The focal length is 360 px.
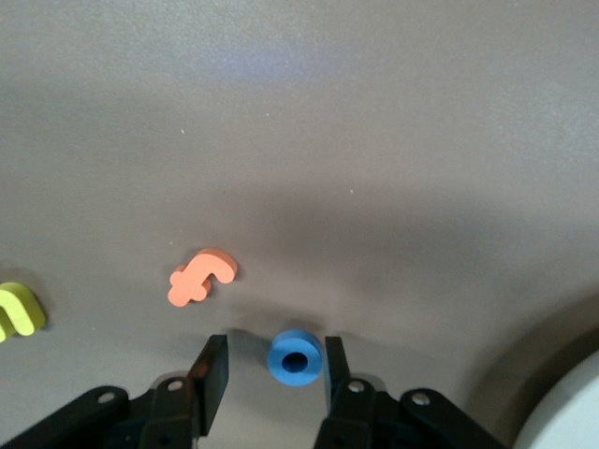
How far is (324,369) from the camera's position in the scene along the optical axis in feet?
0.501

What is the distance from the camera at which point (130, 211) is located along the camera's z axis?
151 millimetres

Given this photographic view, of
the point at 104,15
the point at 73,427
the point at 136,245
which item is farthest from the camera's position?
the point at 136,245

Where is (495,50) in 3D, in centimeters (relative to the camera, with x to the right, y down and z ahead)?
(7.0, -6.4, 13.0)

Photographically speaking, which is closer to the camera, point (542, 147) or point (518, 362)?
point (542, 147)

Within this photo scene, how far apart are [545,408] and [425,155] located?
0.117 m

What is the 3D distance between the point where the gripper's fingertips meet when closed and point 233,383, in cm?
2.9

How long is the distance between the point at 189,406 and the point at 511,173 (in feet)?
0.467

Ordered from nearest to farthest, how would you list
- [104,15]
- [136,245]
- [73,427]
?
1. [73,427]
2. [104,15]
3. [136,245]

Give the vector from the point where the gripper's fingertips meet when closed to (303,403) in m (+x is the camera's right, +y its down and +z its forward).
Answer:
(0.012, 0.026, 0.011)

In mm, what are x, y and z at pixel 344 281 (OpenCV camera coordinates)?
(19, 24, 157)

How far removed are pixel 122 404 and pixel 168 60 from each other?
119mm

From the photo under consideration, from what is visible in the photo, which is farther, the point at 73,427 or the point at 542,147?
the point at 542,147

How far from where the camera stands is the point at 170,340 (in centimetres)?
16.7

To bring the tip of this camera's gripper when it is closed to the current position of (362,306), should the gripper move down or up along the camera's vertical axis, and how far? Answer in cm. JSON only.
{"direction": "up", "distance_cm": 2.4}

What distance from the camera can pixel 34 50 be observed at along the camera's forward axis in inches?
5.31

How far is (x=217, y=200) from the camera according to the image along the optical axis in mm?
148

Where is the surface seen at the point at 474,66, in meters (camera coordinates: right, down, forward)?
(0.064, -0.059, 0.132)

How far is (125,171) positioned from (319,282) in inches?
3.63

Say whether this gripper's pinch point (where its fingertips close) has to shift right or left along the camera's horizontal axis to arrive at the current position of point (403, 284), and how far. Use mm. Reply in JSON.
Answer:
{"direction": "right", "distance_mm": 55}

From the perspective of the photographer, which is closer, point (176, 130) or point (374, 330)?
point (176, 130)

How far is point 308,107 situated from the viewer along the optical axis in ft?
0.451

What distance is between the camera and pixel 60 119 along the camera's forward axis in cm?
14.1

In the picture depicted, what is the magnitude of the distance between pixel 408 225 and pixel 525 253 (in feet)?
0.168

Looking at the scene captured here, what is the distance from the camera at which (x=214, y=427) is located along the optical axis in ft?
0.592

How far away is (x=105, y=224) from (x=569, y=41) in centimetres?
19.3

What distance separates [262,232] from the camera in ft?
0.497
